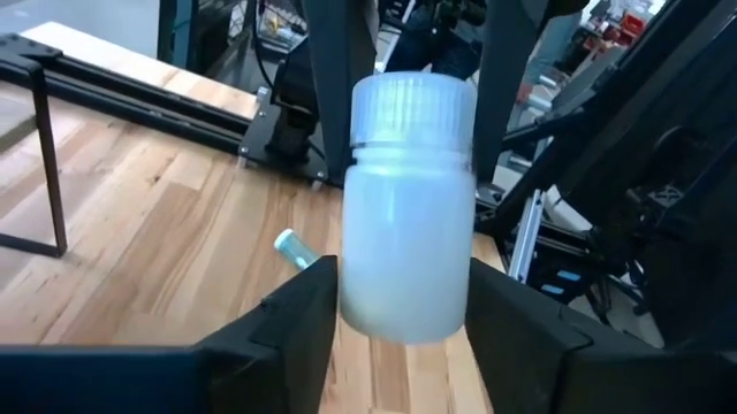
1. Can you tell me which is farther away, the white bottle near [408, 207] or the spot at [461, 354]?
My answer is the spot at [461, 354].
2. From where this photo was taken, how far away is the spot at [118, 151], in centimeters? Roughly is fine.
Its depth is about 44 centimeters.
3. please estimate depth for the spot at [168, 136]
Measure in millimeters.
It's about 493 millimeters away.
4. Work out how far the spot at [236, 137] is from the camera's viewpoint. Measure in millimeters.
It's roughly 523 millimeters from the lens.
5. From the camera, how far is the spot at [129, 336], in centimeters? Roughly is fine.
It's roughly 30 centimeters from the lens.
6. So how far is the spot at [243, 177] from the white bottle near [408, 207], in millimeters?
About 443 millimeters.
